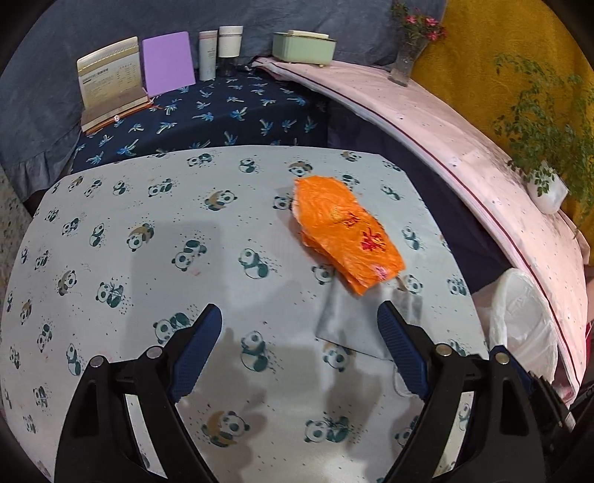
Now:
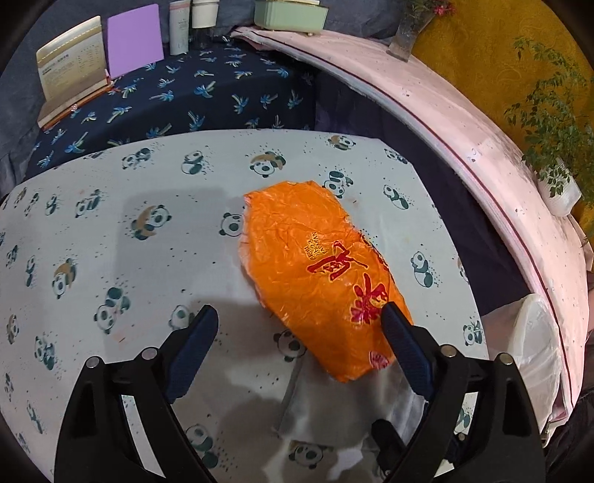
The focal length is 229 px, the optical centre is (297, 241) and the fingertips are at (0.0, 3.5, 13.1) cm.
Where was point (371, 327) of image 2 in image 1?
[374, 252]
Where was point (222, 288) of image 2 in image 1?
[277, 238]
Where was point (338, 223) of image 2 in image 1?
[350, 202]
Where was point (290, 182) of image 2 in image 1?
[319, 176]
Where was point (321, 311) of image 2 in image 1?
[343, 242]
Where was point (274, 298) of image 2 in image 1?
[315, 235]
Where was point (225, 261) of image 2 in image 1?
[278, 223]
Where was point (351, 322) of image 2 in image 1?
[362, 249]
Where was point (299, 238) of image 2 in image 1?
[326, 206]
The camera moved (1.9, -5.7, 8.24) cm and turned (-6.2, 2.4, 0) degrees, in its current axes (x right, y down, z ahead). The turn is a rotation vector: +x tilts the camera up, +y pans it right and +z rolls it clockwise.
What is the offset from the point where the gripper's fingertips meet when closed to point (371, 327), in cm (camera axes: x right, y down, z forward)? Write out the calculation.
Same point in image 1: (374, 252)
Lens distortion: small
Without the rotation = (374, 252) rotated by (6.2, -2.4, 0) degrees = (364, 227)
Shift in y = 227 - 327 = -100 px
Pixels from centre = 227 - 241 = -14 px
Depth = (focal length * move down - pixels from centre * move ahead) / shift = (229 * (-5.7) - (-14) * 8.24) / (-100) = (-1305.3 - (-115.36)) / (-100) = -1189.94 / (-100) = 11.9 cm
Right of the camera ~ 4.2 cm
Down from the camera ~ 4.9 cm
Offset = (right, down, depth) - fingertips = (4.2, 4.9, 11.9) - (0.0, 3.5, 13.1) = (4.2, 1.4, -1.2) cm
Would closing now pinch that exact spot? maybe
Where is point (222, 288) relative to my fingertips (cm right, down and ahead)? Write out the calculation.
Same point in image 1: (277, 238)
Lens distortion: small
Without the rotation = (277, 238) rotated by (6.2, -2.4, 0) degrees = (267, 213)
Shift in y = 213 - 288 = -75 px
Pixels from centre = 213 - 241 = -28 px
Depth = (focal length * move down - pixels from centre * move ahead) / shift = (229 * (-5.7) - (-28) * 8.24) / (-75) = (-1305.3 - (-230.72)) / (-75) = -1074.58 / (-75) = 14.3 cm
Right of the camera ~ -5.0 cm
Down from the camera ~ 3.1 cm
Offset = (right, down, depth) - fingertips = (-5.0, 3.1, 14.3) - (0.0, 3.5, 13.1) = (-5.0, -0.4, 1.2) cm
Would closing now pinch that exact spot? maybe
